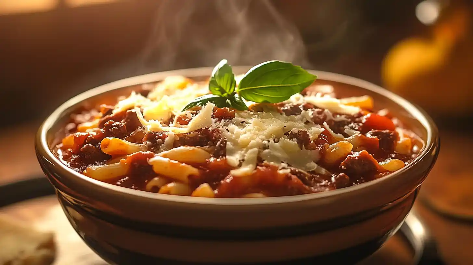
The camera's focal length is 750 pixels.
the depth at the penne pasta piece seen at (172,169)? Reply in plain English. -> 26.4 cm.
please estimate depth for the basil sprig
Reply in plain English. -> Depth: 30.2 cm.
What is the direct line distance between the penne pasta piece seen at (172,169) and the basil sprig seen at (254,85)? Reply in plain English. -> Approximately 5.8 cm.
